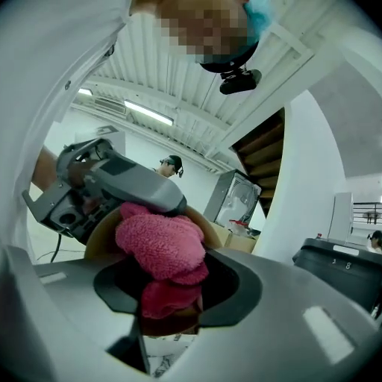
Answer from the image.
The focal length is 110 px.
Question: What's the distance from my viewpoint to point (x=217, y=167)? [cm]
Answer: I'd say 329.4 centimeters.

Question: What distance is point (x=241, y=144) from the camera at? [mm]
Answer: That's 2164 millimeters.

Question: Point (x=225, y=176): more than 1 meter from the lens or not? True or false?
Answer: true

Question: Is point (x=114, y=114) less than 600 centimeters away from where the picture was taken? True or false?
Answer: true

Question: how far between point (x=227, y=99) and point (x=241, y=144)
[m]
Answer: Around 0.972 meters, point to point.

